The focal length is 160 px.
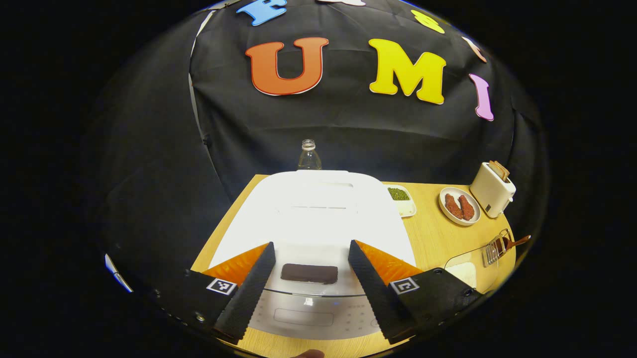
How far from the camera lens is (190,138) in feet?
1.545

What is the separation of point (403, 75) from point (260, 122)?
0.572m

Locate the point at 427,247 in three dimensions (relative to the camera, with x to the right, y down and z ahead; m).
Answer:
(0.275, 0.185, 0.297)

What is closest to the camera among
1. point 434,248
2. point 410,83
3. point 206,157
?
point 434,248

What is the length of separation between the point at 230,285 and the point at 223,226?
417 mm

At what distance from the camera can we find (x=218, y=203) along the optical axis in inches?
27.20

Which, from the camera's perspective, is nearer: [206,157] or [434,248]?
[434,248]

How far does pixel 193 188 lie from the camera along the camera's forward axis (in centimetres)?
53.8

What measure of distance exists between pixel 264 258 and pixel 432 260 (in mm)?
378

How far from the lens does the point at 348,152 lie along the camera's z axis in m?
0.591

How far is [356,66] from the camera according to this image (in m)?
0.389

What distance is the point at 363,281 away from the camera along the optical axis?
0.315 feet

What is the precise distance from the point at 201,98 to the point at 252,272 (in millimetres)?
712

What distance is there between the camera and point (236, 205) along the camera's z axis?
0.485m

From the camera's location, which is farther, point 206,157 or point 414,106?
point 206,157

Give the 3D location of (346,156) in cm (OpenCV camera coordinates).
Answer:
(10.8, -11.4, 60.1)

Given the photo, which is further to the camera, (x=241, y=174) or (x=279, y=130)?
(x=241, y=174)

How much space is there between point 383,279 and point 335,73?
59.2 centimetres

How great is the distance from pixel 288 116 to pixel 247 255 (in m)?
0.527

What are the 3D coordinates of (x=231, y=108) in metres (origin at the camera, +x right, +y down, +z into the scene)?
(-0.335, -0.325, 0.483)

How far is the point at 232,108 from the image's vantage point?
0.483 meters

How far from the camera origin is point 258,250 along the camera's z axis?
130mm

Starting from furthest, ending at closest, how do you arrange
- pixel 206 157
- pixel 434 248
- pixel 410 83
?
pixel 206 157, pixel 410 83, pixel 434 248
